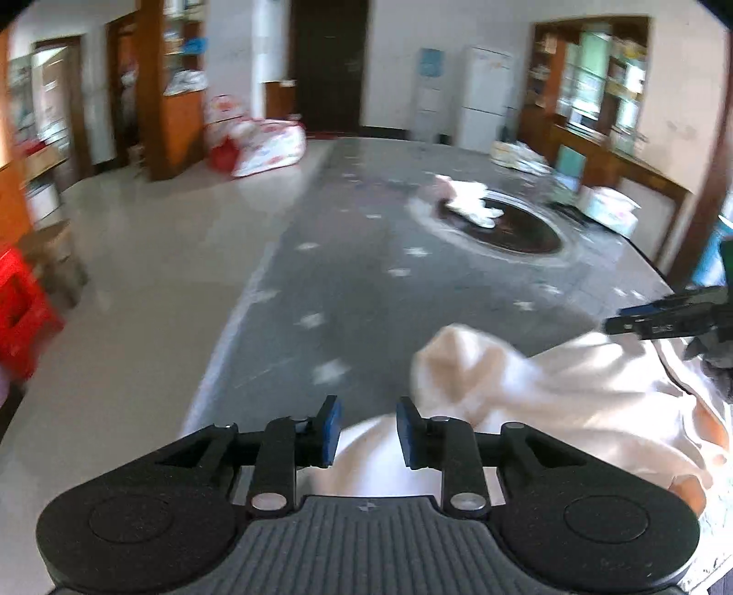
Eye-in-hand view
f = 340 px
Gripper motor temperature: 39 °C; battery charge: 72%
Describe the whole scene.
A black gripper is above a dark grey table with a cream-white garment spread across its near end, and another black gripper reaches in from the right. Further along the table are a dark round panel with white cloth-like material on it and a few other items. The room behind has pale walls, wooden doorways and cabinets, a white fridge-like appliance and red items on the left.
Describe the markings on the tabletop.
The dark grey tabletop has scattered pale, star-like marks.
What distance separates the surface at column 147, row 376 from the camera in m?
1.06 m.
Where along the depth axis is the surface at column 606, row 120, counting from the camera in m?
2.13 m.
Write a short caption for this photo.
A black gripper hovers over a cream-white garment on a dark grey table in a bright room.
am i right that the grey star-patterned table @ column 367, row 275 is further from camera than the cream-white garment @ column 550, row 394
Yes or no?
Yes.
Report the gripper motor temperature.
39 °C
